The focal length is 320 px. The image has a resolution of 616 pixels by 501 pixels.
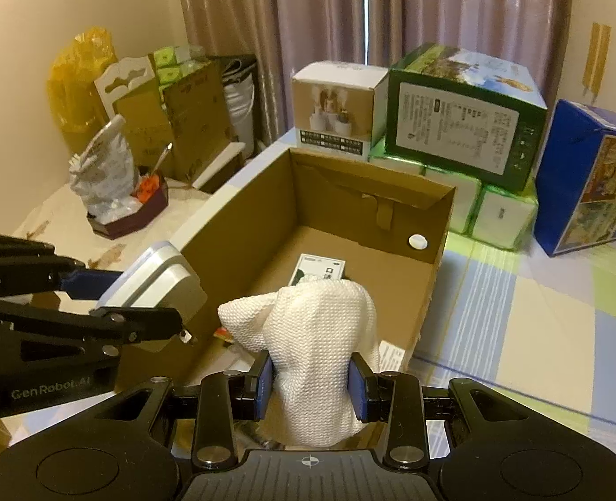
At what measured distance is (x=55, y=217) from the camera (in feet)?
3.590

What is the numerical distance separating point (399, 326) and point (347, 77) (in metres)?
0.358

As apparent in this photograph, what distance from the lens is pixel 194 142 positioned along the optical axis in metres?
1.164

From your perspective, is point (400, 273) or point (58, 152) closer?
point (400, 273)

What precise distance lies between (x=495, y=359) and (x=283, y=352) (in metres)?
0.306

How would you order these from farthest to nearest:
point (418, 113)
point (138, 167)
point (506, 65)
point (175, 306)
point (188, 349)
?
point (138, 167)
point (506, 65)
point (418, 113)
point (188, 349)
point (175, 306)

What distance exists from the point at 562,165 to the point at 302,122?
15.78 inches

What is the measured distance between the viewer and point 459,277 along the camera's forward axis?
15.92 inches

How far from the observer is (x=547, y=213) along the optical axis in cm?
40.2

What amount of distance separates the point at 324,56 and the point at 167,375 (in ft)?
4.904

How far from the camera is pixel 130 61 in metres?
1.134

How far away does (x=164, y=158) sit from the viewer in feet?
3.562

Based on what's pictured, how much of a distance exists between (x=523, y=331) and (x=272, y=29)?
1.542 m

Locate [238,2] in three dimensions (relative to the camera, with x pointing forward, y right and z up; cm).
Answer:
(127.4, -33.8, 124.2)

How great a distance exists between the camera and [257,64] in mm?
1399

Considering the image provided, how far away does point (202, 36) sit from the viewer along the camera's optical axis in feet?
4.925

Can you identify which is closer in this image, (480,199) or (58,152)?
(480,199)

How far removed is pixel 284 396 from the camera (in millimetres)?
123

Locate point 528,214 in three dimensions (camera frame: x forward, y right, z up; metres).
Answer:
(0.374, 0.297, 0.056)

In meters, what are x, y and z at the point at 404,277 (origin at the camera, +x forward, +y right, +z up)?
(0.407, 0.123, -0.033)

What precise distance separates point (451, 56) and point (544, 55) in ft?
3.098

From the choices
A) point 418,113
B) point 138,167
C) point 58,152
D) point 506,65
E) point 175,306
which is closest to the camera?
point 175,306

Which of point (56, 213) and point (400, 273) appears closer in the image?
point (400, 273)
